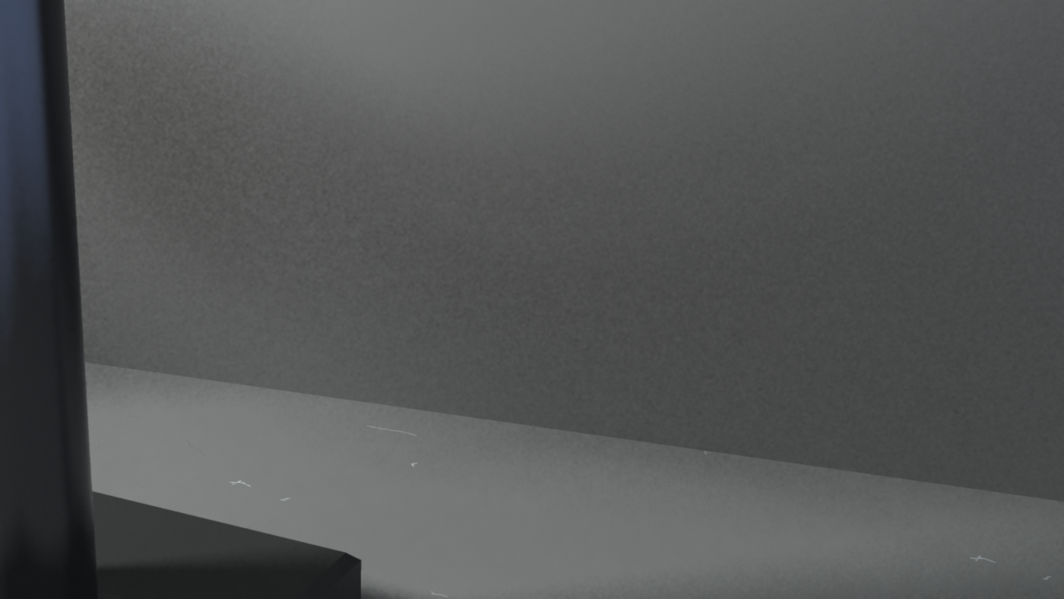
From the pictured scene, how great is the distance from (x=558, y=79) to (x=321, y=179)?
0.209 ft

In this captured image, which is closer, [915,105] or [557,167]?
[915,105]

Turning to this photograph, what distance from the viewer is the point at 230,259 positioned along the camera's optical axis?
0.352m

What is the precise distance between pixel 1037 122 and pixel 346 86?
0.502ft

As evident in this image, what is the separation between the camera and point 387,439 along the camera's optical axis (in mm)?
334

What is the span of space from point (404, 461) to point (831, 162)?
4.55 inches

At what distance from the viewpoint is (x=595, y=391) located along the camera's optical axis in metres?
0.338

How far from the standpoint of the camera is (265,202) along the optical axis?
1.133 feet

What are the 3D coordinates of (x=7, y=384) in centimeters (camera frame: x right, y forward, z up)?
(-7.6, 20.6, -1.2)

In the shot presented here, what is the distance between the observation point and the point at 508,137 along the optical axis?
325mm

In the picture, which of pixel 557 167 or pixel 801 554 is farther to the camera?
pixel 557 167

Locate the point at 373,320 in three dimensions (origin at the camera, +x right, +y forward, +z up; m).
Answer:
(-0.039, 0.348, -0.005)

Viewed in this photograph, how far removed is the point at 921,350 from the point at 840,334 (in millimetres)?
18

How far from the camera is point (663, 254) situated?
324 millimetres

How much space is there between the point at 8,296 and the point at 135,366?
17.0cm

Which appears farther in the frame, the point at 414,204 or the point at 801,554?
the point at 414,204

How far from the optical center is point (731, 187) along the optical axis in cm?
31.6

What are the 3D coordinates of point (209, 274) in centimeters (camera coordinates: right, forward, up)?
(-8.0, 35.5, 0.6)

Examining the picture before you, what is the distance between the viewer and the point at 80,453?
0.219m

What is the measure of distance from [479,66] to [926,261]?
10.8cm

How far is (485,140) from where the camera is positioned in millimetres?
327
